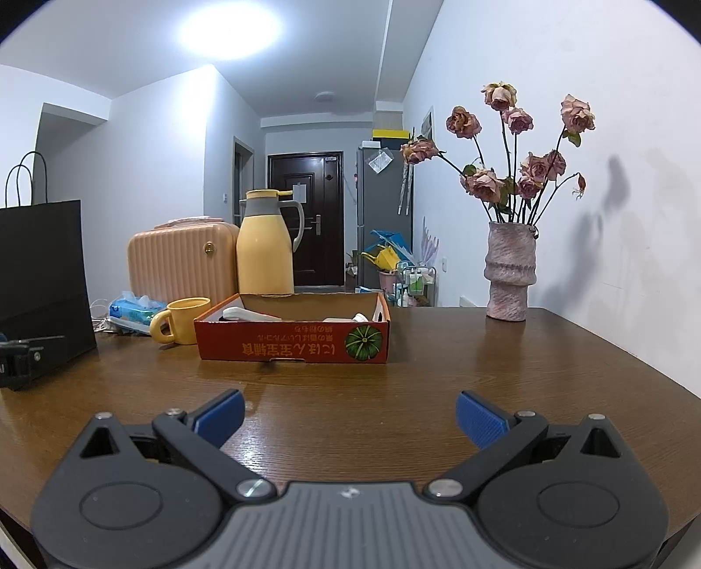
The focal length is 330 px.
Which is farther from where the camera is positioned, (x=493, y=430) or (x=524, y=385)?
(x=524, y=385)

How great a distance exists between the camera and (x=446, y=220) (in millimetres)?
1987

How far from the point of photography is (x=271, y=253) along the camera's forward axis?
72.5cm

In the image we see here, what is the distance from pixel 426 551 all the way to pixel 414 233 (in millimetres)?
3191

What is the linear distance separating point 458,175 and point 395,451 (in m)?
1.757

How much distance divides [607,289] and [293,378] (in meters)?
0.699

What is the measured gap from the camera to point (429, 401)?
400 mm

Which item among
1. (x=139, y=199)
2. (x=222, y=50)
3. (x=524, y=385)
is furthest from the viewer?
(x=139, y=199)

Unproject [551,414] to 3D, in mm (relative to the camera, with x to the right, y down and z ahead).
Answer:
(252, 123, 342)

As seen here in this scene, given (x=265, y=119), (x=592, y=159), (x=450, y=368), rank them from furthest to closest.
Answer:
(x=265, y=119) > (x=592, y=159) > (x=450, y=368)

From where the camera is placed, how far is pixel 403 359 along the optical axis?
1.745 ft

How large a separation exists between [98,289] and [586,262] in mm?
4031

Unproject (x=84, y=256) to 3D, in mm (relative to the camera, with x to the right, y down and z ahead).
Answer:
(-3012, -678, 2713)

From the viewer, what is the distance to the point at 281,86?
10.107 feet

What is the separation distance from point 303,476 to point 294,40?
322.5 centimetres

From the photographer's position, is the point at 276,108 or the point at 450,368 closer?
the point at 450,368

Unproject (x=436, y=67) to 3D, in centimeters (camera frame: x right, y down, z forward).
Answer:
(59.8, -176.7, 175.5)

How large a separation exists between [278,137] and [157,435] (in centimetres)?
520.9

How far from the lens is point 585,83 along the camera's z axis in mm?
496

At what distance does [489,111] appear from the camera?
3.668 feet

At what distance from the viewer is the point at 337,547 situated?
4.1 cm

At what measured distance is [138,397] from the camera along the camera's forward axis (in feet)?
1.251
